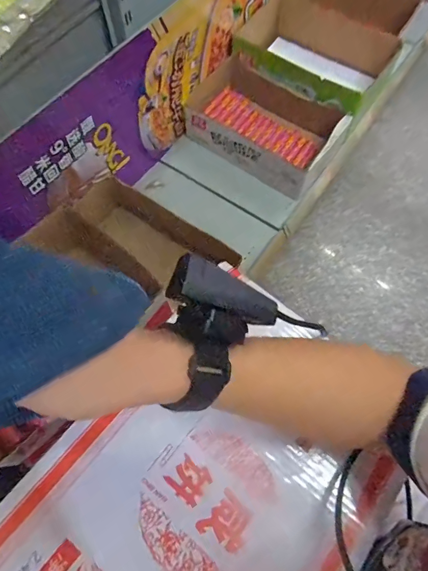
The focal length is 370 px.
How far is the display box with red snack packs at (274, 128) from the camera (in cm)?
93.0
